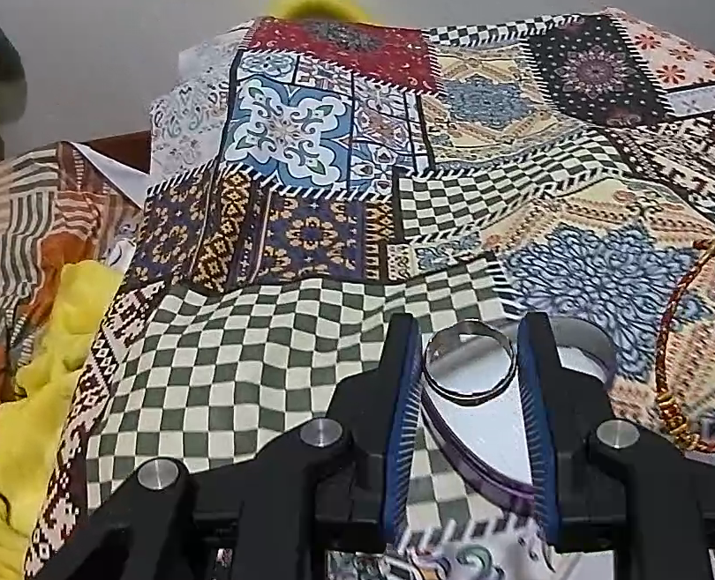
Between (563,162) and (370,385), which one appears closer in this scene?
(370,385)

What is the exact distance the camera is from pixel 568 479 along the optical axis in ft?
0.244

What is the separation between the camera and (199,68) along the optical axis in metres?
0.578

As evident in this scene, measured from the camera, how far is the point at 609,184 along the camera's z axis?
383mm

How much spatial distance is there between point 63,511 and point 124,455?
0.065 meters

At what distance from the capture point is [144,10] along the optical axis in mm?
1223

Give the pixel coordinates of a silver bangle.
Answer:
(471, 363)

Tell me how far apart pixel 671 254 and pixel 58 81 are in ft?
5.232

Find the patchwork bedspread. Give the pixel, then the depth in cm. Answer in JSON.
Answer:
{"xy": [312, 235], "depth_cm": 44.9}

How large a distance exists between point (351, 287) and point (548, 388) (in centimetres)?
29.3

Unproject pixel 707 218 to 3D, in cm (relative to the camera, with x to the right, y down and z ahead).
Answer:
(24.6, -4.4, 32.5)

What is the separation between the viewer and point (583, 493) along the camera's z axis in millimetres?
72

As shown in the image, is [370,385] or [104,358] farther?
[104,358]

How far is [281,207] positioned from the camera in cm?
46.7

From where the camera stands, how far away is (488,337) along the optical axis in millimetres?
283

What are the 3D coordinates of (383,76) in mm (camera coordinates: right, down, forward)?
(26, -258, 625)

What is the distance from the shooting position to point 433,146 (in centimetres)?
54.5

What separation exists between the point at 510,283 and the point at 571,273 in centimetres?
4.0

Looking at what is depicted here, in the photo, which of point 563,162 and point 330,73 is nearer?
point 563,162

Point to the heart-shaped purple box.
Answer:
(515,447)
